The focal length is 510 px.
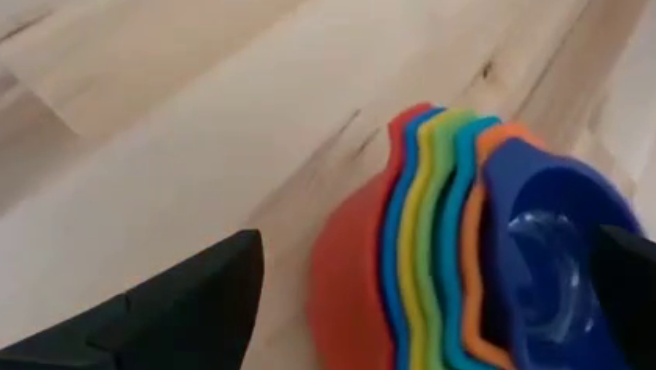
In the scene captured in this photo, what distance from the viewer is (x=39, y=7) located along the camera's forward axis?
0.511ft

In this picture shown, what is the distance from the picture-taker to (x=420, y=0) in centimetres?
22.5

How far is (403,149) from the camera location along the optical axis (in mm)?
122

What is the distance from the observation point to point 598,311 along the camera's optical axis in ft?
0.390

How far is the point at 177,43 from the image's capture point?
17.0cm

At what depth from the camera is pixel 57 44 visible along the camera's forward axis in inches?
6.09

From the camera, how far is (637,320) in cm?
8.5

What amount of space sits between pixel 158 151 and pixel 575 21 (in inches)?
9.51

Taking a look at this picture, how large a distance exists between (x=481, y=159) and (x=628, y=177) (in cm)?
18.3

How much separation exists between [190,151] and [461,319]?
0.097 m

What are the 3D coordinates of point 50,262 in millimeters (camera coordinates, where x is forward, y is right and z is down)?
(137, -70, 20)

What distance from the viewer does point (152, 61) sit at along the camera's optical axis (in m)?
0.165

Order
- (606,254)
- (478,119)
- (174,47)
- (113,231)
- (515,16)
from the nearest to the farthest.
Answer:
(606,254) → (478,119) → (113,231) → (174,47) → (515,16)

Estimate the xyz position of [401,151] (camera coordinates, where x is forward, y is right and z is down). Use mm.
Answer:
(122, 18, -8)

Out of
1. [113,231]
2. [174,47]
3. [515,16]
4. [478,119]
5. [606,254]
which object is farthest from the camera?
[515,16]

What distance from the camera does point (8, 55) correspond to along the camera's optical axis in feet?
0.487

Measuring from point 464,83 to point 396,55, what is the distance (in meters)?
0.035

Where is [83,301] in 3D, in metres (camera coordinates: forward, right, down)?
(0.138, -0.062, 0.030)

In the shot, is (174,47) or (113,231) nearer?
(113,231)

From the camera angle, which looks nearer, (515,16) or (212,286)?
(212,286)

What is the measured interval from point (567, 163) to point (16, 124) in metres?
0.146

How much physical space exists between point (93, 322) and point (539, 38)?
0.830 ft

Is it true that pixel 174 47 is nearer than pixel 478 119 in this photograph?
No
